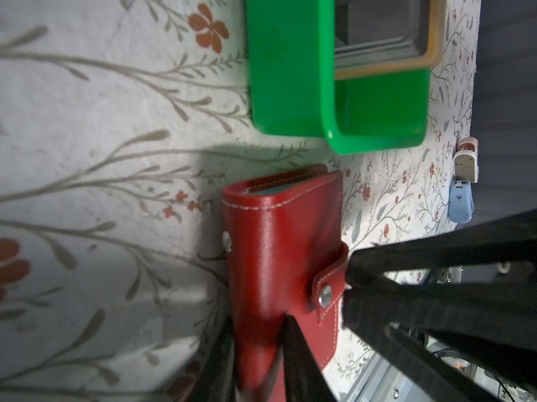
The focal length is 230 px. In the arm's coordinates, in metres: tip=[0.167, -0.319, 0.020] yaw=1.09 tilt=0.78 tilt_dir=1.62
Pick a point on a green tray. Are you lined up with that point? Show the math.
Green tray: at (313, 101)
Going straight down, the gripper lands at: (256, 332)
Error right in the image ≈ -0.004 m
Error up in the image ≈ 0.079 m
Image right, in the arm's axes = (cos(yaw), sin(yaw)) = (cos(1.09), sin(1.09)) = (0.462, 0.887)
Image up, in the arm's axes = (-sin(yaw), cos(yaw)) = (-0.887, 0.462)
Move = error right × image right + error up × image up = -0.004 × (0.462, 0.887) + 0.079 × (-0.887, 0.462) = (-0.072, 0.033) m
New position = tip + move = (0.167, -0.319) + (-0.072, 0.033) = (0.095, -0.286) m
Distance to move = √((-0.072)² + 0.033²) = 0.079 m
Lined up (within 0.02 m)? 0.079 ≥ 0.02, so no
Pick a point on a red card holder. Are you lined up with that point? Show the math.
Red card holder: at (284, 245)
Going straight down, the gripper lands at: (256, 332)
Error right in the image ≈ -0.003 m
Error up in the image ≈ 0.039 m
Image right, in the arm's axes = (cos(yaw), sin(yaw)) = (cos(1.09), sin(1.09)) = (0.462, 0.887)
Image up, in the arm's axes = (-sin(yaw), cos(yaw)) = (-0.887, 0.462)
Move = error right × image right + error up × image up = -0.003 × (0.462, 0.887) + 0.039 × (-0.887, 0.462) = (-0.036, 0.015) m
New position = tip + move = (0.167, -0.319) + (-0.036, 0.015) = (0.131, -0.304) m
Distance to move = √((-0.036)² + 0.015²) = 0.039 m
Lined up (within 0.02 m)? 0.039 ≥ 0.02, so no
